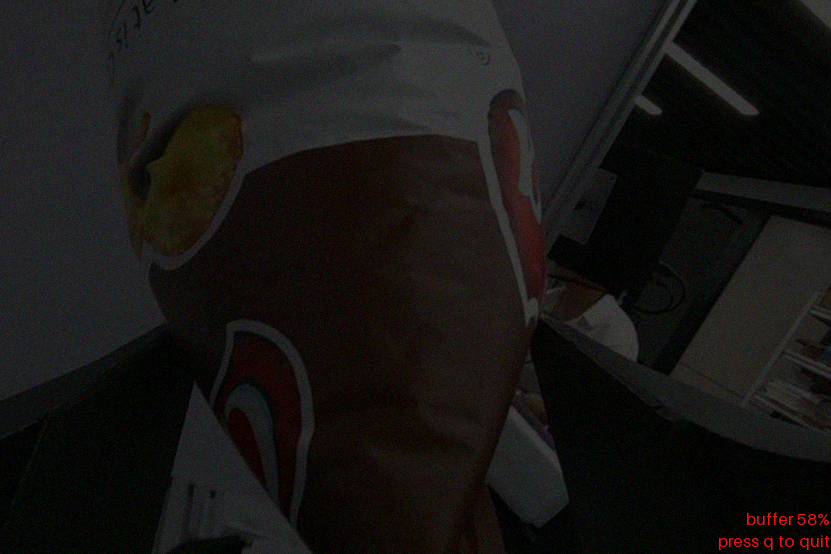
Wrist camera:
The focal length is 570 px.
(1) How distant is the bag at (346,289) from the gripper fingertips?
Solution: ~0.060 metres.
